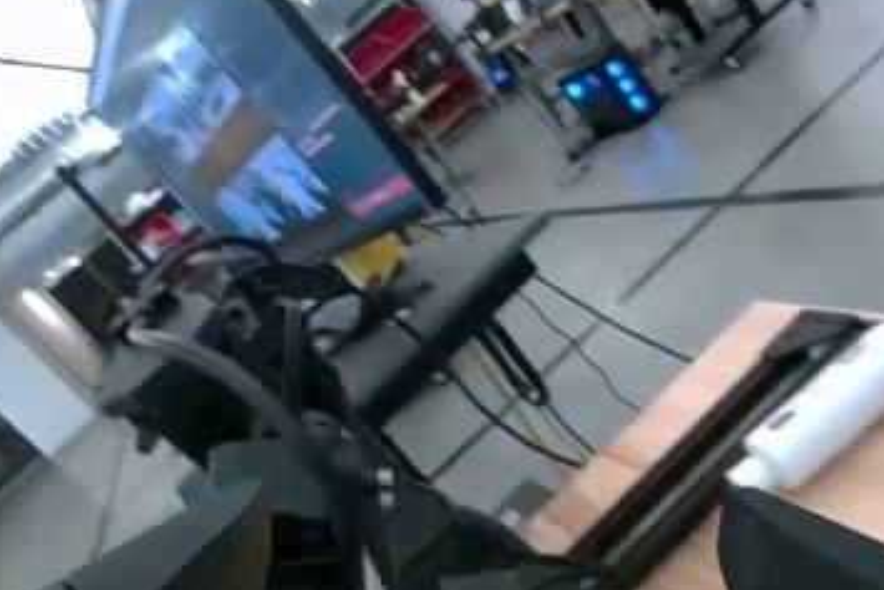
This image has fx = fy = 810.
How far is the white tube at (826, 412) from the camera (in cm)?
55.1
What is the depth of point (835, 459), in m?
0.58
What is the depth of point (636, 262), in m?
3.32
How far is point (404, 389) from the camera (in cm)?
98.4
